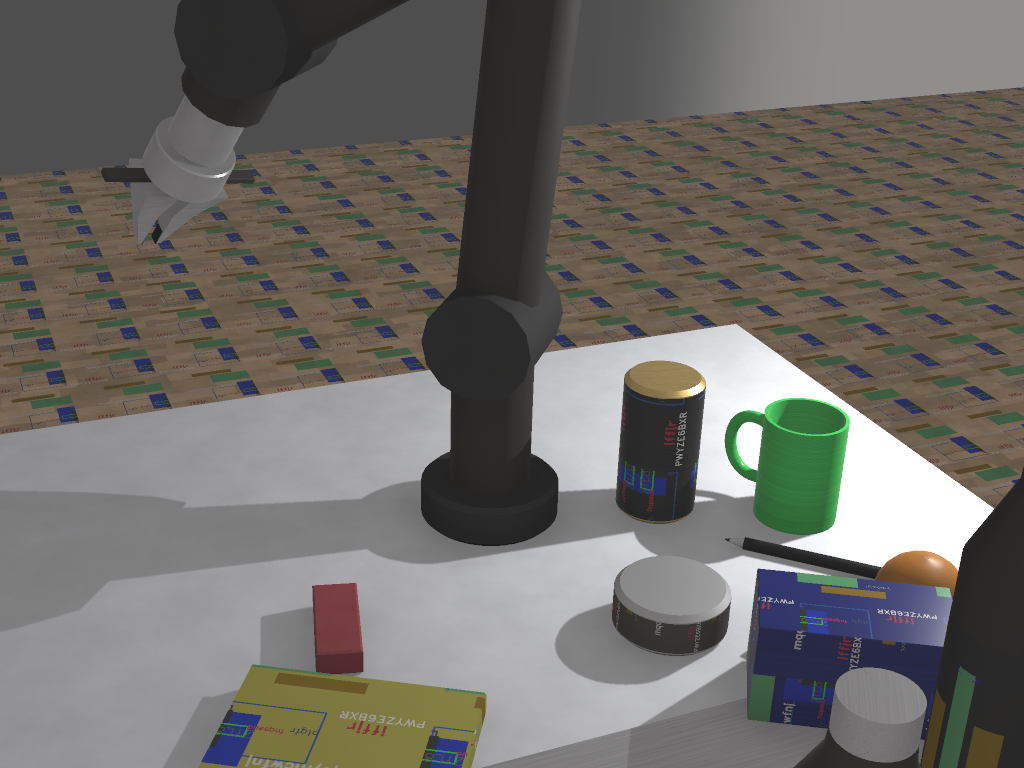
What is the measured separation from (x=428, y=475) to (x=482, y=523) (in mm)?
71

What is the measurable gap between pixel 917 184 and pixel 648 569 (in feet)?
14.361

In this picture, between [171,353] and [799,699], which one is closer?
[799,699]

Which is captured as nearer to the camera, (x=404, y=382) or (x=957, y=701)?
(x=957, y=701)

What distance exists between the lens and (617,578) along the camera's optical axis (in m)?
1.032

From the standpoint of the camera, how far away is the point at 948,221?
4.742 m

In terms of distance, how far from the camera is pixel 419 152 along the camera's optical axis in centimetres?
528.5

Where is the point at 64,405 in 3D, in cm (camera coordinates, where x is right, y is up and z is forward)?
(-105.5, -5.1, 332.8)

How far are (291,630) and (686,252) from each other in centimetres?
349.9

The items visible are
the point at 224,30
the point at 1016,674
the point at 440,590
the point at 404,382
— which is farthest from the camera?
the point at 404,382

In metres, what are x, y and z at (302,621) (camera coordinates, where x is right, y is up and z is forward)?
(-0.153, -0.173, 1.028)

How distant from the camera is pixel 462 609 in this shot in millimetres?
1048

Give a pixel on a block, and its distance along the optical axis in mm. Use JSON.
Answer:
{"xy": [337, 629], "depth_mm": 988}

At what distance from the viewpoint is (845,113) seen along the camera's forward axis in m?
5.991

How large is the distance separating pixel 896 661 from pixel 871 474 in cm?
37.1

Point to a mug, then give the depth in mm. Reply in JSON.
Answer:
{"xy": [795, 463], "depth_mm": 1131}

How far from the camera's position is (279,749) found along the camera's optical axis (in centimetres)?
87.9

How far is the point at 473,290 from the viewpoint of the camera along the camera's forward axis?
1.057m

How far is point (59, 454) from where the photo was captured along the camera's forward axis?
1242mm
